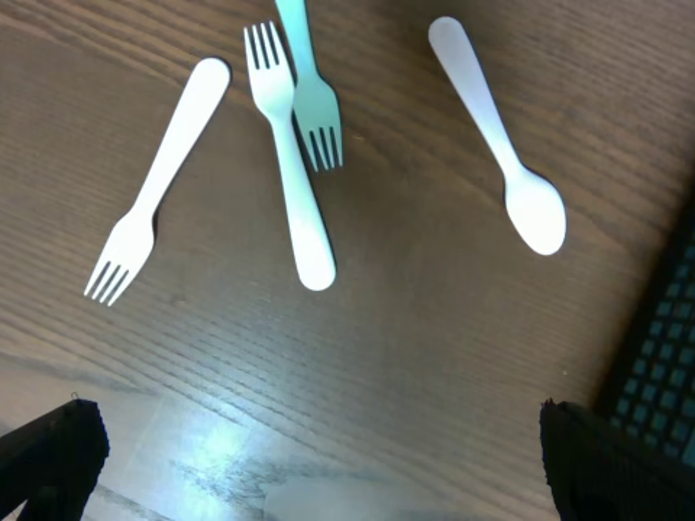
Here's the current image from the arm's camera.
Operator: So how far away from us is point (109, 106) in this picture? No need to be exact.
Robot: Looks like 0.28 metres.
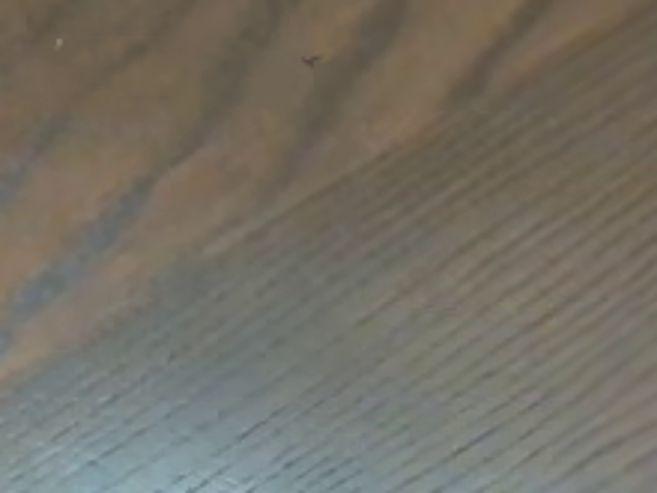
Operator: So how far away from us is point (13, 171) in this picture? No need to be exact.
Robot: Looks like 0.22 metres.
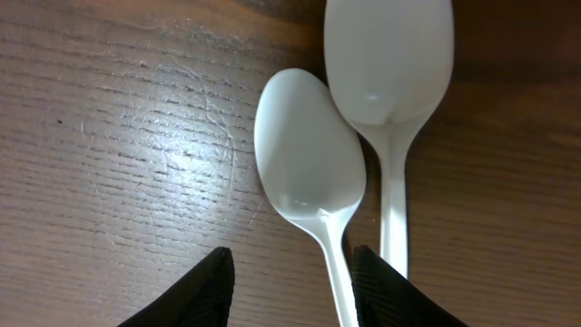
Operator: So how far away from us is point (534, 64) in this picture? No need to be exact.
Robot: Looks like 0.09 metres.
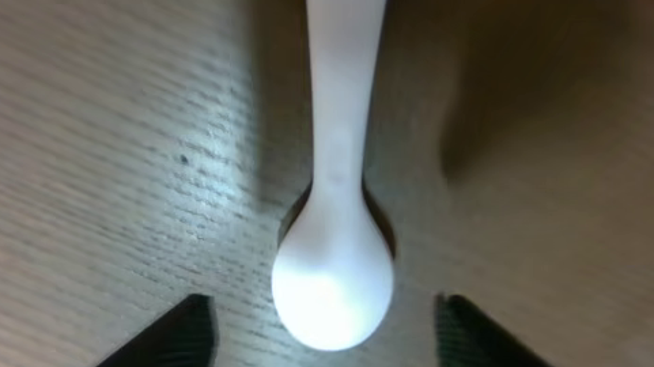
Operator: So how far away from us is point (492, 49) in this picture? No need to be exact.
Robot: Looks like 0.10 metres.
